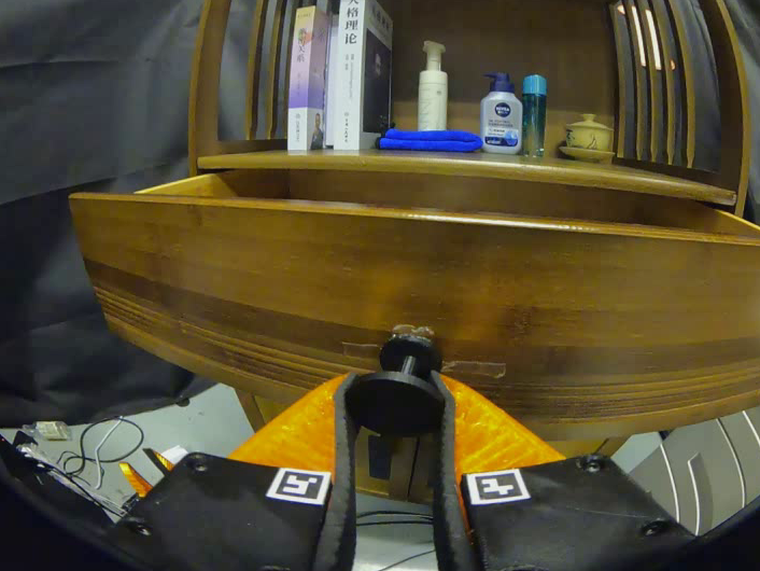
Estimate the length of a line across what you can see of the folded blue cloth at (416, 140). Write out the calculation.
Physical size: about 13.5 cm
Edges: (379, 139), (481, 142)
Size in the image = sqrt((481 - 379)^2 + (142 - 139)^2) = 102 px
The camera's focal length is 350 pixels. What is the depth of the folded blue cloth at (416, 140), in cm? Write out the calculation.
Depth = focal length * physical size / size in the image = 350 * 13.5 / 102 = 46.3 cm
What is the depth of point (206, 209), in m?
0.152
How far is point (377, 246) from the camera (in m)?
0.144
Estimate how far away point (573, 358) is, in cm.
14.1
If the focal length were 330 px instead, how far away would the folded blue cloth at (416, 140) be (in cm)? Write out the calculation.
Depth = focal length * physical size / size in the image = 330 * 13.5 / 102 = 43.7 cm
